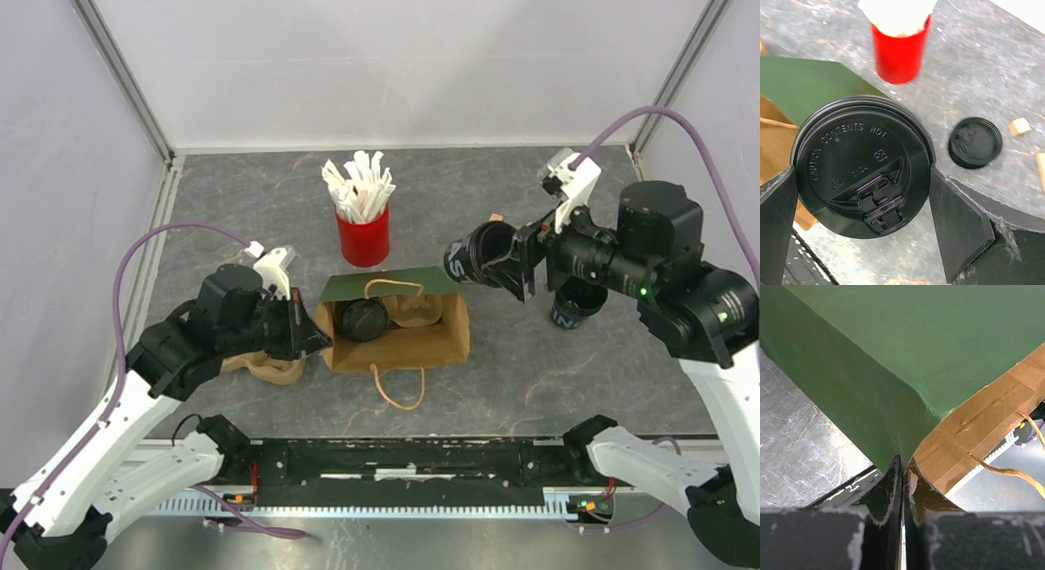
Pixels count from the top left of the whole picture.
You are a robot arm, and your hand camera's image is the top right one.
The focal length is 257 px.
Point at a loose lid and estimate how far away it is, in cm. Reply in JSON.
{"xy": [974, 142], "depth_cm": 48.1}
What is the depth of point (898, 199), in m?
0.148
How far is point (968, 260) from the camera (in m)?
0.090
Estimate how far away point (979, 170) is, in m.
0.510
